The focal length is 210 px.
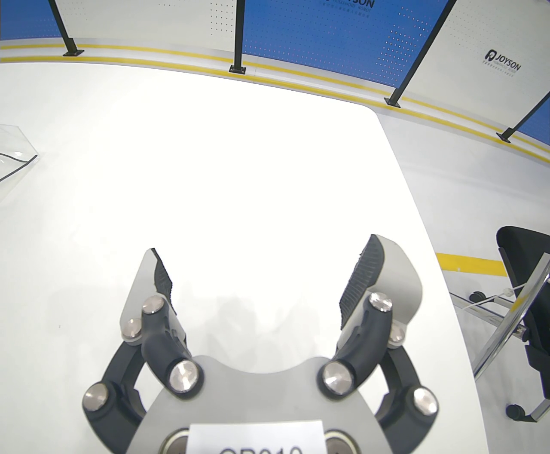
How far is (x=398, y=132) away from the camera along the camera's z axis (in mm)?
1751

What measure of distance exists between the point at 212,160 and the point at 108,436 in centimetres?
28.6

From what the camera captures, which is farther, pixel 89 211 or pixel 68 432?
pixel 89 211

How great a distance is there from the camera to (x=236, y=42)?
1.568 m

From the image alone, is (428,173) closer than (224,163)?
No

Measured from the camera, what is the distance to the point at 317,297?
20.4 centimetres

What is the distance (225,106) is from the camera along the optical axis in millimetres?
372

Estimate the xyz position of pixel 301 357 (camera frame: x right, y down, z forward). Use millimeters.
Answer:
(28, 109, 172)

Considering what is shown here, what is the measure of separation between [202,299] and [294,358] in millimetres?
94

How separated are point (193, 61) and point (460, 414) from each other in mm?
2412

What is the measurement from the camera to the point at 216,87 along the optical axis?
0.403m

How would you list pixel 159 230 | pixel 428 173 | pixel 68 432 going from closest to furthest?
pixel 68 432, pixel 159 230, pixel 428 173

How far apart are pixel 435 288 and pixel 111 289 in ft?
1.091

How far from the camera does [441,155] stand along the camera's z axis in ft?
5.518

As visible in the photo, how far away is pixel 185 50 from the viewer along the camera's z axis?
1.785 metres

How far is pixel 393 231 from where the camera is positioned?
0.887 ft

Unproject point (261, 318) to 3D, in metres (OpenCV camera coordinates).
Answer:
(-0.005, 0.083, 0.185)

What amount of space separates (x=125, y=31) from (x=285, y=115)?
2254mm

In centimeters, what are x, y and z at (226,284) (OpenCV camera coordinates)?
(-4.0, 5.6, 19.8)

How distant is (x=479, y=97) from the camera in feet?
5.606

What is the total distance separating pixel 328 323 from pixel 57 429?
0.214m

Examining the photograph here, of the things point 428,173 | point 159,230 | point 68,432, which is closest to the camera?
point 68,432

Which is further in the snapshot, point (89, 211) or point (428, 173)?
point (428, 173)
